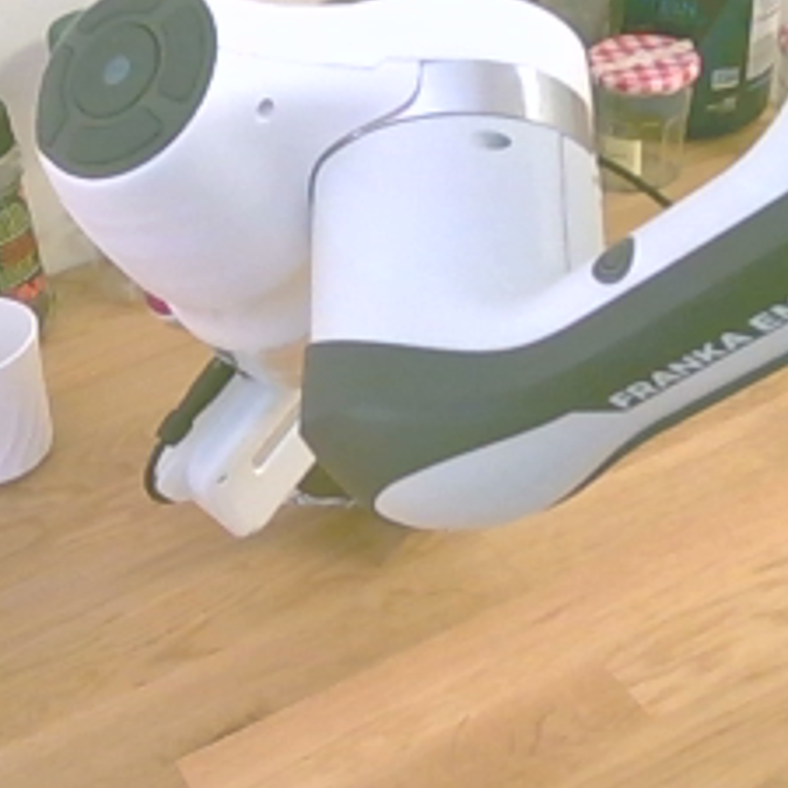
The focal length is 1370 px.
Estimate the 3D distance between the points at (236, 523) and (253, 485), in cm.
2.1
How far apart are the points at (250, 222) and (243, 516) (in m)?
0.201
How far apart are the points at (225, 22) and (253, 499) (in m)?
0.250
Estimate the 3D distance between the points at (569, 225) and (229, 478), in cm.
21.8
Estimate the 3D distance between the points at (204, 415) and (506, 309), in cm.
21.1
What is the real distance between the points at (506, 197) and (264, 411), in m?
0.193
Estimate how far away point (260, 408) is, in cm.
56.7
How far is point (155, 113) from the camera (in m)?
0.407
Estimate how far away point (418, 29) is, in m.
0.428
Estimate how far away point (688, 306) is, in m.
0.337
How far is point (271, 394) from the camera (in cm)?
56.8
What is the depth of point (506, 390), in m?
0.374
